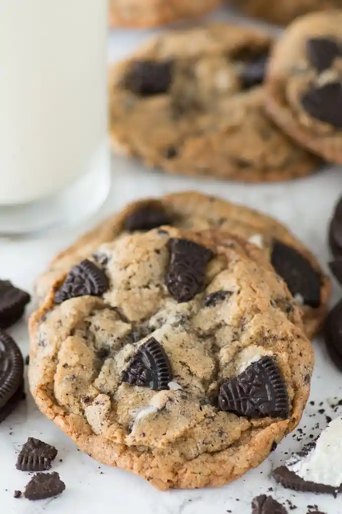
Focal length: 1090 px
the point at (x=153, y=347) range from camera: 31.5 cm
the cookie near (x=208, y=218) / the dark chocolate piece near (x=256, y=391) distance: 8.6 cm
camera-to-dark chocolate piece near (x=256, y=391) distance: 30.8 cm
